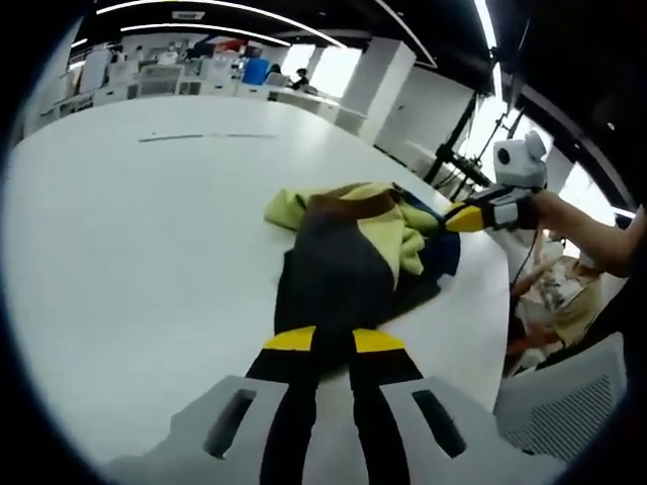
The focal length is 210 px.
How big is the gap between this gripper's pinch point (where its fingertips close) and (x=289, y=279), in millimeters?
41

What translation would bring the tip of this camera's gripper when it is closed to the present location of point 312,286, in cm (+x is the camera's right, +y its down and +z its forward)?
(-1.0, -2.0, 0.8)

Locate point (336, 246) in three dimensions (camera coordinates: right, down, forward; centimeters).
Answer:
(0.2, 0.6, 15.4)

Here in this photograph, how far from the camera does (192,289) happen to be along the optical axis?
0.393 ft

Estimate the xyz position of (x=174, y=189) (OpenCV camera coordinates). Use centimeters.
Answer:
(-17.1, -5.2, 18.1)

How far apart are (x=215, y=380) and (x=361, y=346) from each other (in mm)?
82

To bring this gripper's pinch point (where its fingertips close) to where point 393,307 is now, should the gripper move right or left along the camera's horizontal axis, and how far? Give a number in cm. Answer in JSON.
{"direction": "right", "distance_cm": 5.7}

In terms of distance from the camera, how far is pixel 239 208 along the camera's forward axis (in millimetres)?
201

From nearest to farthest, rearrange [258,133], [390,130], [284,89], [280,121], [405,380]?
1. [405,380]
2. [258,133]
3. [280,121]
4. [284,89]
5. [390,130]

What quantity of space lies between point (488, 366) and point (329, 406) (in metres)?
0.186

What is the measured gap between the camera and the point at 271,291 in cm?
14.7

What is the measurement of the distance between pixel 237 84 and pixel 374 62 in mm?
3192

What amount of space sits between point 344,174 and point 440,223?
0.713 feet

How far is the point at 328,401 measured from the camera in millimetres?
100

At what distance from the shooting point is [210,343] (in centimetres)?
10.0

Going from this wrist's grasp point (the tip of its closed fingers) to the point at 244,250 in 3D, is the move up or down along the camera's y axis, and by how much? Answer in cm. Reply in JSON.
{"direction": "up", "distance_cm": 4.1}

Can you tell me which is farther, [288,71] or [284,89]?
[288,71]

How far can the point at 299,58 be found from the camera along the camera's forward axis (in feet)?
15.446

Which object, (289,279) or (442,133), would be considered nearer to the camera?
(289,279)

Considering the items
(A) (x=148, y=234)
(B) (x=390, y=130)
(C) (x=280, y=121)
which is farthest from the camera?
(B) (x=390, y=130)

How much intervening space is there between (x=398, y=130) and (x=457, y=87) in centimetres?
190.9

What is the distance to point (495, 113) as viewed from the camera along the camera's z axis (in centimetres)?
299.8

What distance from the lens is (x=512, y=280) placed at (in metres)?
1.194

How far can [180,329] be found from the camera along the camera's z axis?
0.096 metres

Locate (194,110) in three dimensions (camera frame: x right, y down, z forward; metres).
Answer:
(-0.383, -0.352, 0.424)

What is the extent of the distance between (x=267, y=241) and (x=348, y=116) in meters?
4.409

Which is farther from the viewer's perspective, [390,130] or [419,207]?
[390,130]
